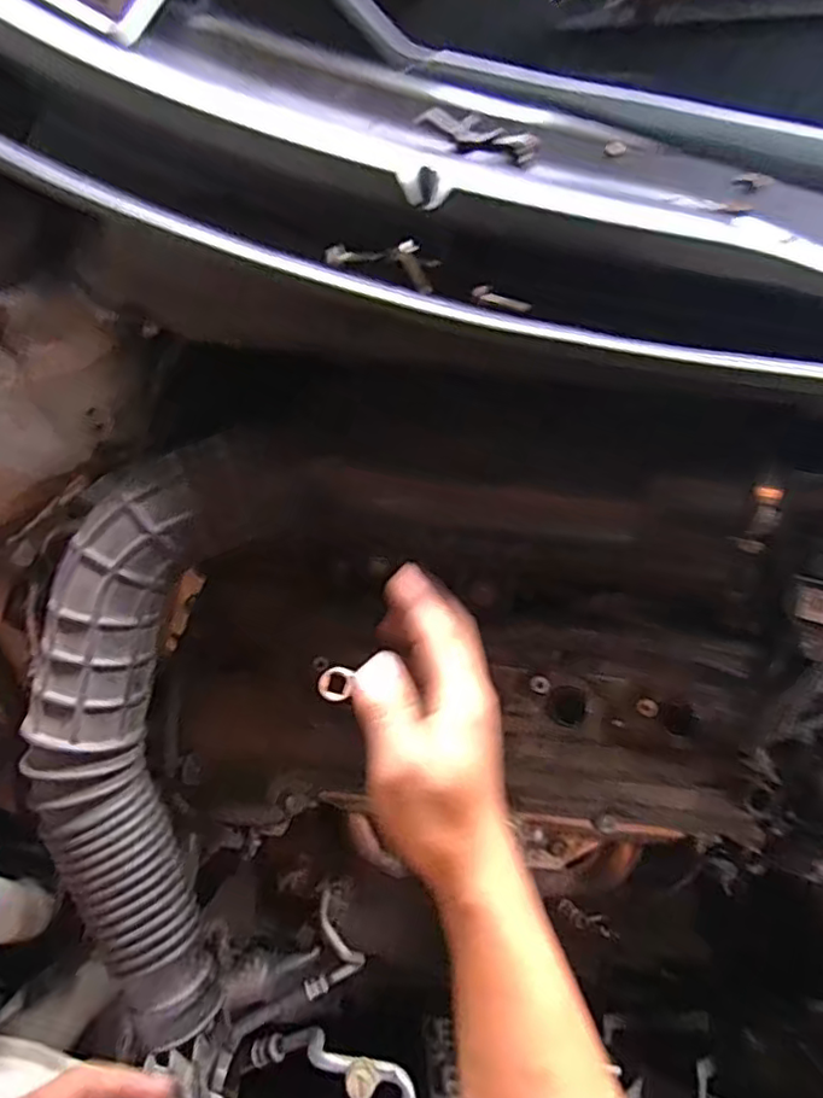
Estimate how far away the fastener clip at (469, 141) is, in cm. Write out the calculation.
Edge pixels: (414, 121), (537, 152)
Physical span ~ 7.3 cm
Span in the image = sqrt((537 - 414)**2 + (152 - 121)**2) = 127 px
Focal length ~ 680 px
Depth = focal length * physical span / span in the image = 680 * 7.3 / 127 = 39.1 cm
